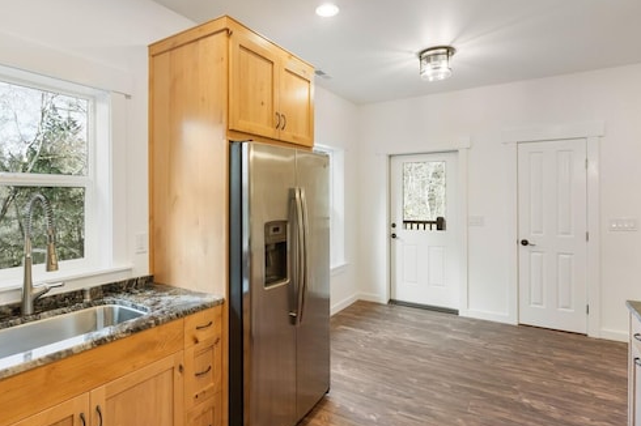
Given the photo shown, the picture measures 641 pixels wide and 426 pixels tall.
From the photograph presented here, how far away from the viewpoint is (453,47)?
311cm

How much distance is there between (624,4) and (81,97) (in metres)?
3.51

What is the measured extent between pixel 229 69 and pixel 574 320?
13.9 feet

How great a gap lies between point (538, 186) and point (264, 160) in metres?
3.44

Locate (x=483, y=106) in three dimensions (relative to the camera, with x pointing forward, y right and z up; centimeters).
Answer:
(432, 188, 126)

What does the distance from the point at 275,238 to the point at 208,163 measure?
579mm

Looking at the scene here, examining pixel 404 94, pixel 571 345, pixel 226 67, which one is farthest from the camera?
pixel 404 94

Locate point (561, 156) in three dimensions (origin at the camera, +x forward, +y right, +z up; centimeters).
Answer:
(404, 254, 62)

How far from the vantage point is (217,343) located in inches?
77.1

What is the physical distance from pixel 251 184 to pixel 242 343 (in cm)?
85

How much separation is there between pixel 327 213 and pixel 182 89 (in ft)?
4.31

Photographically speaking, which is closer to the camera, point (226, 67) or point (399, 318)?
point (226, 67)

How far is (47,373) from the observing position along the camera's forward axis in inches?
48.6

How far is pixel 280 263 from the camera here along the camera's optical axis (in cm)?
224

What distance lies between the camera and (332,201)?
15.5 ft

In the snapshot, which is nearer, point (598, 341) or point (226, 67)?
point (226, 67)

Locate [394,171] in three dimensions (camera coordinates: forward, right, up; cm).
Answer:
(499, 98, 57)

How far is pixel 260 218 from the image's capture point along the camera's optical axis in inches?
77.8

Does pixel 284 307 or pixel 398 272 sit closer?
pixel 284 307

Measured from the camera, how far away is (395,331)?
399 cm

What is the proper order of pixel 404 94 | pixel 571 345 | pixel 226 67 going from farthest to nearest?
pixel 404 94
pixel 571 345
pixel 226 67

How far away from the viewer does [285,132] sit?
2.44 m

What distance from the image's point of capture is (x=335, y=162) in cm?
473
